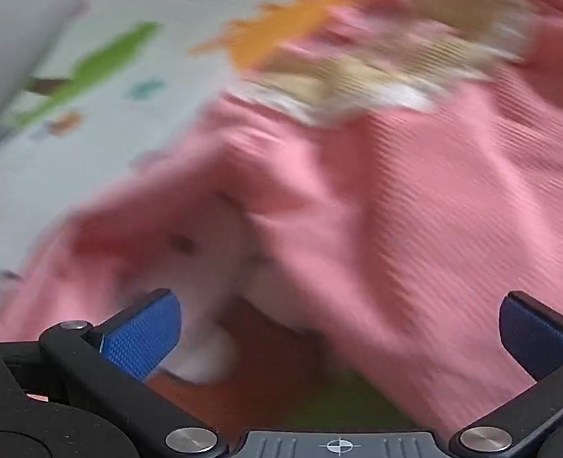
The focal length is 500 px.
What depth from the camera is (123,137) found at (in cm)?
43.7

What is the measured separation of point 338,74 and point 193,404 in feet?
0.829

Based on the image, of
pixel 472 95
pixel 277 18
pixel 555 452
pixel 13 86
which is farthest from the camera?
pixel 13 86

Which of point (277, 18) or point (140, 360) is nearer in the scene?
point (140, 360)

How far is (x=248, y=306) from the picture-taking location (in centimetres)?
25.8

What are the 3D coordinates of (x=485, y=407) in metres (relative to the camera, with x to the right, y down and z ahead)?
(0.075, 0.069, 0.172)

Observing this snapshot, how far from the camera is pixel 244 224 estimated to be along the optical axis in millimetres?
275

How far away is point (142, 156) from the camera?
1.315 ft

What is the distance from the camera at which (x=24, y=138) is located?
0.525m

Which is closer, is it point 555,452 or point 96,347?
point 555,452

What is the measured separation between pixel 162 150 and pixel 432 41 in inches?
8.96

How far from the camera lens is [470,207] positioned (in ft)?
0.798

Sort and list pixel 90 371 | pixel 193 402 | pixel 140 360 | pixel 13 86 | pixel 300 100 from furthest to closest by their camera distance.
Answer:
pixel 13 86 > pixel 300 100 > pixel 193 402 > pixel 140 360 > pixel 90 371

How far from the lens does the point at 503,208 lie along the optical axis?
0.235 meters

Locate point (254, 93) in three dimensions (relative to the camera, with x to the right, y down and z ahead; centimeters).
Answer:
(-2.2, -10.4, 38.0)

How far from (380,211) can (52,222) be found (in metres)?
0.266

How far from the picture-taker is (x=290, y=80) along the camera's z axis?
1.241 ft

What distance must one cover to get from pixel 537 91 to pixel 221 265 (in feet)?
0.731

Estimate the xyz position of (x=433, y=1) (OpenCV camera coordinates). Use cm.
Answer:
(12.9, -19.5, 38.7)

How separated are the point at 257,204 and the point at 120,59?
0.481 metres

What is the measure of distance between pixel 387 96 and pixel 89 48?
0.594 m

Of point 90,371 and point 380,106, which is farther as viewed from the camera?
point 380,106

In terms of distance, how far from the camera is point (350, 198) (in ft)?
0.907
